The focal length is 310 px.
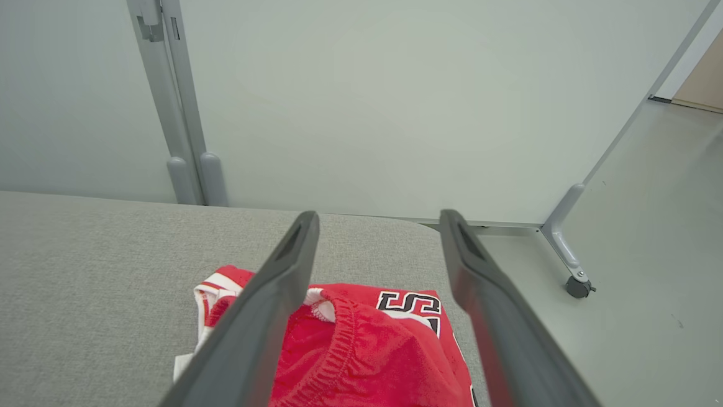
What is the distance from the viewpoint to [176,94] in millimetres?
543

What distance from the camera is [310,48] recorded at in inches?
20.28

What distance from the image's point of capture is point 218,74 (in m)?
0.530

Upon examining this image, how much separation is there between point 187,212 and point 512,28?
597 mm

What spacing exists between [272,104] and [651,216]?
1.454 metres

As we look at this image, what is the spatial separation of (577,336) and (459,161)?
21.07 inches

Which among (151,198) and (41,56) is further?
(151,198)

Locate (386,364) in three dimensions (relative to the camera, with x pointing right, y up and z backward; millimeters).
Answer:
(15, -97, -186)

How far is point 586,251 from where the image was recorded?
96.6 centimetres

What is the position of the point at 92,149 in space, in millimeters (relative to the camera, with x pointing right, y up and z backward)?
(-533, 107, -591)

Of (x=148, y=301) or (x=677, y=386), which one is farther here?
(x=677, y=386)

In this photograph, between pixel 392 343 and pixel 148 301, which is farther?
pixel 148 301

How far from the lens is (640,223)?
3.626 ft

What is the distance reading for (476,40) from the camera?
53.1 centimetres

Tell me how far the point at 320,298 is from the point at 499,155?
63.7 cm

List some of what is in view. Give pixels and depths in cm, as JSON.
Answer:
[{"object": "floor", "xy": [666, 220], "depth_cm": 113.3}, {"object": "garment", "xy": [374, 358], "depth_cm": 18.4}, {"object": "worktop", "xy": [63, 283], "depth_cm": 25.8}, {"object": "small caster", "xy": [577, 286], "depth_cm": 82.7}]

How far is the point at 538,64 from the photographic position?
0.571 meters

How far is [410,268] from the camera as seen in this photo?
1.137 feet
